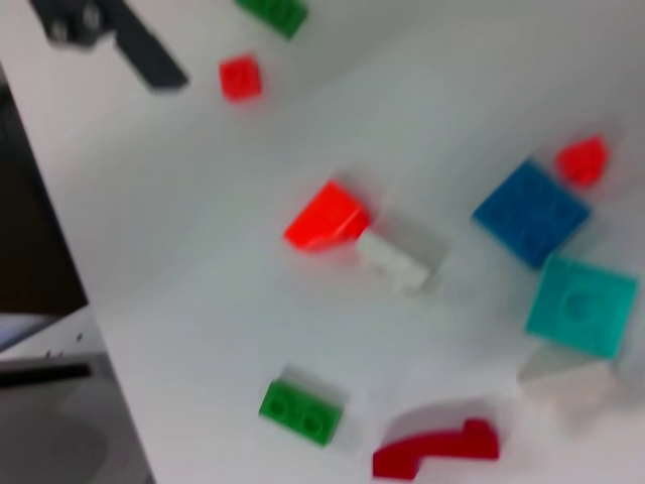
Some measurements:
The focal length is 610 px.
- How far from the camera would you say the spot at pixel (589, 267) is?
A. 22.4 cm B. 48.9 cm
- A.
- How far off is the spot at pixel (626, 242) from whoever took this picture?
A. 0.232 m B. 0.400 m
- A.
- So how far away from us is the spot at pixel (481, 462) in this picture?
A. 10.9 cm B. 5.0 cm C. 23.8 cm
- C.
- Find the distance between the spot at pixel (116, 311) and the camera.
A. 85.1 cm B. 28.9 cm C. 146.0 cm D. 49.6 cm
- B.
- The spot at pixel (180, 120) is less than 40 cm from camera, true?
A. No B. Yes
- B.
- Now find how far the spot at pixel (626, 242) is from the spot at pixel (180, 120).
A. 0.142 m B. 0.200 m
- B.
